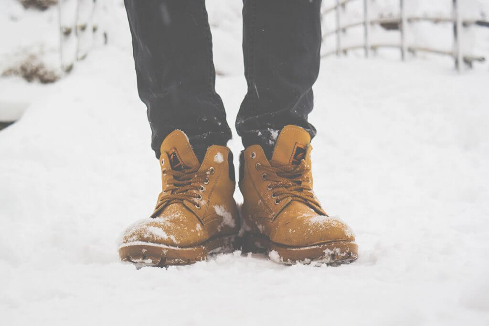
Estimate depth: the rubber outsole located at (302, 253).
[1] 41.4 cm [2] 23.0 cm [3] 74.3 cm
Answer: 3
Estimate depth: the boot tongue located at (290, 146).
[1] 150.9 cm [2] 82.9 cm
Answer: 2
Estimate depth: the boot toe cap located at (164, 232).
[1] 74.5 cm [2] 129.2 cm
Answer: 1
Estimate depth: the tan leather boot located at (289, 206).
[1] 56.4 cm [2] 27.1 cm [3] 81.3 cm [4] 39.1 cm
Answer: 3
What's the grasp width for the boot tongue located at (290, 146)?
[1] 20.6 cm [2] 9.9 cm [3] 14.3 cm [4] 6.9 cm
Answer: 4
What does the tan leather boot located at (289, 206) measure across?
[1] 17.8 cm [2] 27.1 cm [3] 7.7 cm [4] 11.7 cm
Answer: 4
